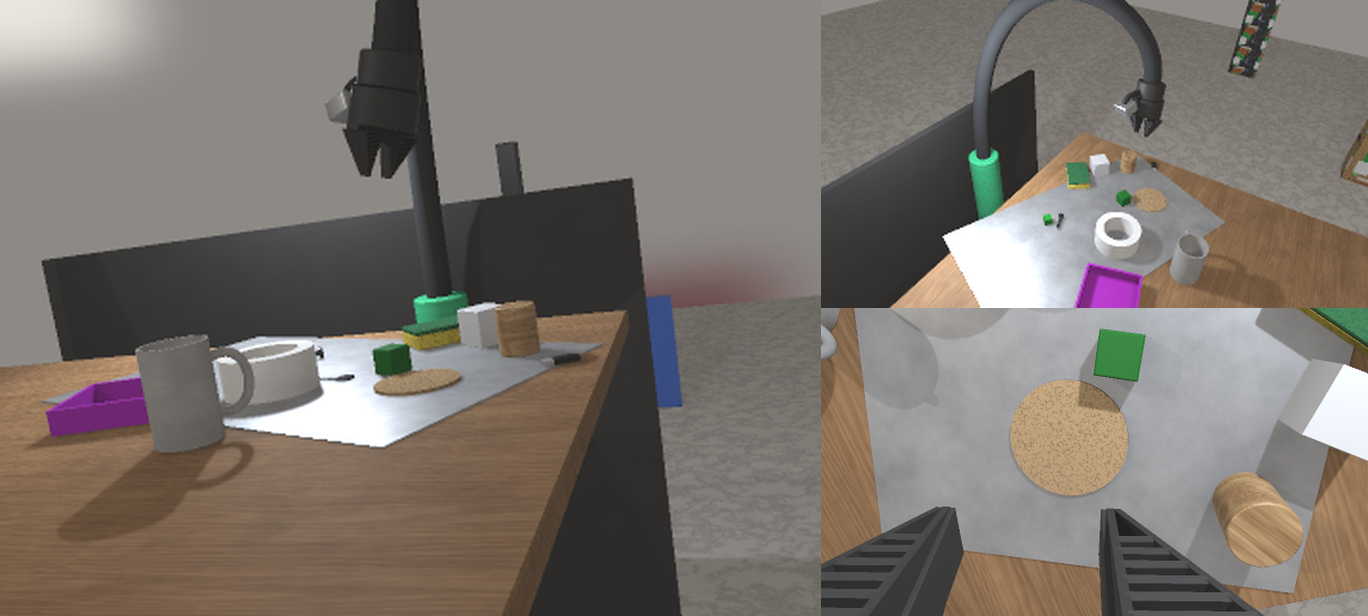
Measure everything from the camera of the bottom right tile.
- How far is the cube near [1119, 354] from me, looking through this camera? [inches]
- Approx. 10.2 inches.
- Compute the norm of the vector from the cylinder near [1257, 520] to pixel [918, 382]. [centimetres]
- Approx. 27.9 centimetres.
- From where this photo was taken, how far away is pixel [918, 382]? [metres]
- Approx. 0.314 metres.
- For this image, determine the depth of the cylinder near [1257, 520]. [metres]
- Approx. 0.257 metres.
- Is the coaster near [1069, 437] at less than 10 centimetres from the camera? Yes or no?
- No.
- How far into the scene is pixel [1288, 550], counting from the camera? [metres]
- Approx. 0.261 metres.
